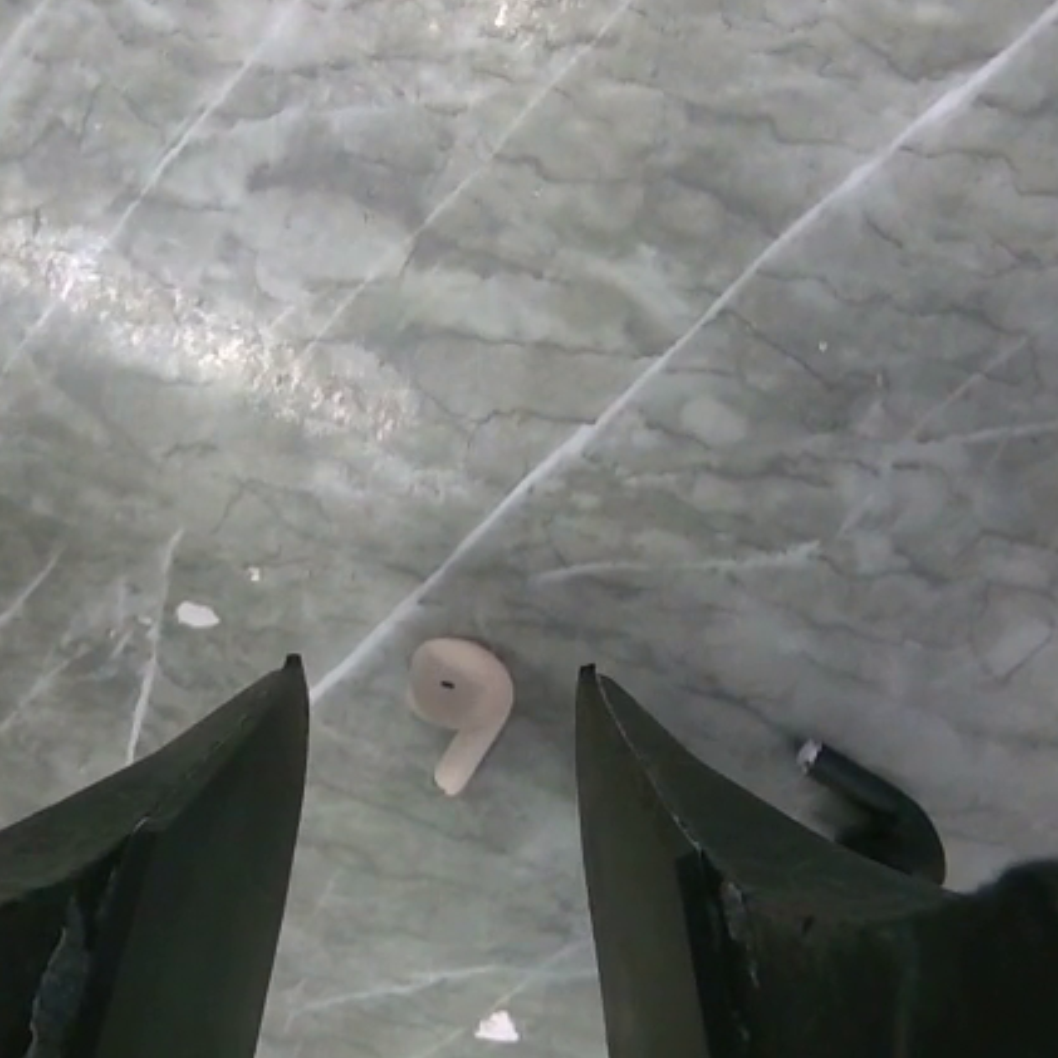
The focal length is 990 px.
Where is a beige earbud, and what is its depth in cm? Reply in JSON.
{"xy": [463, 692], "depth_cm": 17.8}
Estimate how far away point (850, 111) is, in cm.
13.5
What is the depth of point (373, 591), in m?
0.174
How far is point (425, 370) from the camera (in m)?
0.159
